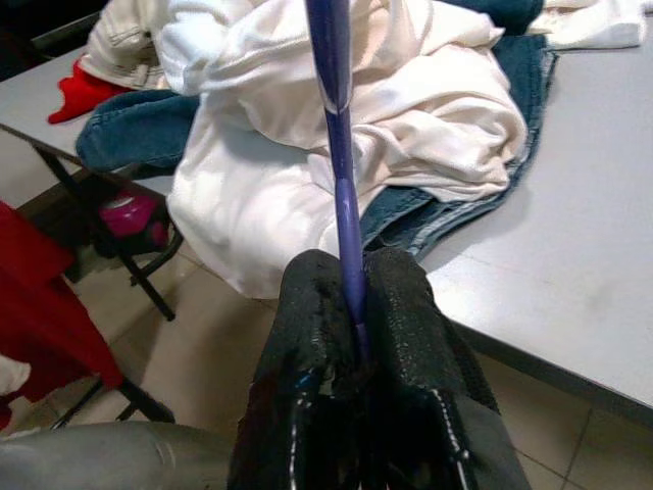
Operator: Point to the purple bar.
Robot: 337,154
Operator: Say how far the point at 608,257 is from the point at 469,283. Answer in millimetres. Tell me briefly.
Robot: Somewhere around 69 mm.
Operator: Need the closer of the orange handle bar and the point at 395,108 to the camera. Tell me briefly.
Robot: The camera can't see the orange handle bar from here.
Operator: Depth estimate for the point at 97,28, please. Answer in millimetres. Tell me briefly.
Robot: Around 512 mm.
